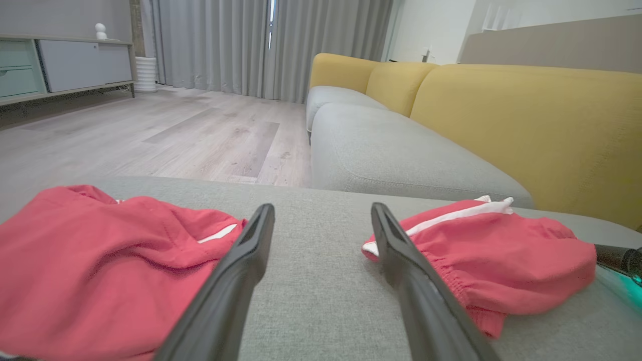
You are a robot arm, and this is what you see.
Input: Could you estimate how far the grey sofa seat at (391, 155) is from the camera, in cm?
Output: It's about 65.8 cm away.
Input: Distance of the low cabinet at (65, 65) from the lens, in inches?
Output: Maybe 60.3 in.
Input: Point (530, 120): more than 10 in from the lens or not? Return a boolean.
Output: True
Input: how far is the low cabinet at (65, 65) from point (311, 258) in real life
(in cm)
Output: It comes to 231.8 cm.
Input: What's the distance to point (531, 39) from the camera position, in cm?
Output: Looks like 109.3 cm.
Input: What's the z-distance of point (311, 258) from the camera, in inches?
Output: I'd estimate 9.3 in.
